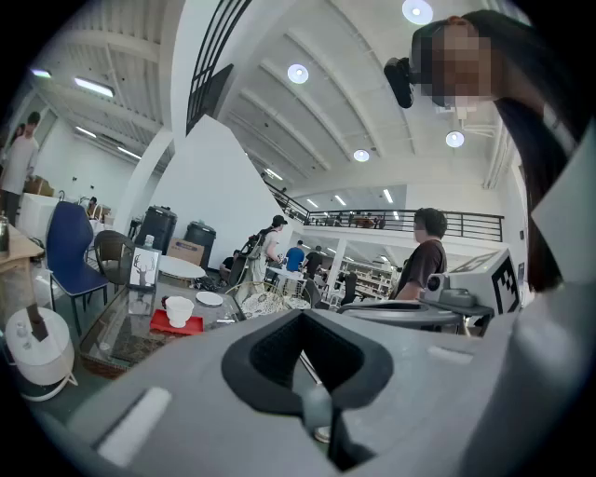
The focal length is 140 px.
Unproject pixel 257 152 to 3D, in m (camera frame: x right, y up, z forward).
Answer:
(-1.950, 4.066, 5.754)

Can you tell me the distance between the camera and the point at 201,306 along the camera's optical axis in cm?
58.0

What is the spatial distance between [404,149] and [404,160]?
447 millimetres

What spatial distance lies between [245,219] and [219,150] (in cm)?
184.3

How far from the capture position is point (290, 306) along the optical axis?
5.222ft

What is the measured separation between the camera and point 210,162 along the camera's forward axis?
270.0cm

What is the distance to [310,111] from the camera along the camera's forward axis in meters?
3.747

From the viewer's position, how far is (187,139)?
2.269 m

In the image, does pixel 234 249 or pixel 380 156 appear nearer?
pixel 234 249

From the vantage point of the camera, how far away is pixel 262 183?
3642 millimetres

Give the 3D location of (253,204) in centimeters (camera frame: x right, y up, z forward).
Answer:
(-120.0, 92.9, 352.2)

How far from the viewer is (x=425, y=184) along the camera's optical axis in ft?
10.972

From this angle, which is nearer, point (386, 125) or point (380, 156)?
point (386, 125)

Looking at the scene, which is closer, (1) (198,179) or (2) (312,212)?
(1) (198,179)

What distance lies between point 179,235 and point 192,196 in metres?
0.878

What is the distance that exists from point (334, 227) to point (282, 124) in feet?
14.410

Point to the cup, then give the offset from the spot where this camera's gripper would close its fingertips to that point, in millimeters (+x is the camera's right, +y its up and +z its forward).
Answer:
(178, 310), offset (-433, -195, 260)

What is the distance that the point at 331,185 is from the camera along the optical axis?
18.529ft
